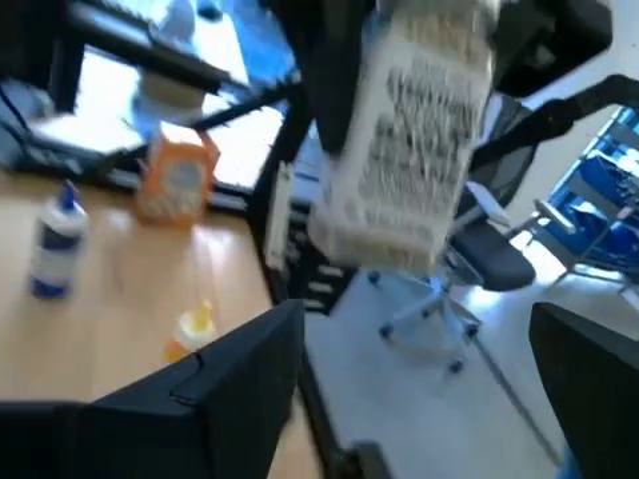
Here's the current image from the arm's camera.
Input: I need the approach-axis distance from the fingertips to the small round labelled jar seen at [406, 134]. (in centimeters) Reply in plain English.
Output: The approach depth from the fingertips to the small round labelled jar seen at [406, 134] is about 5.0 centimeters.
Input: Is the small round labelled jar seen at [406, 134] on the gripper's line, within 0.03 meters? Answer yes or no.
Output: no
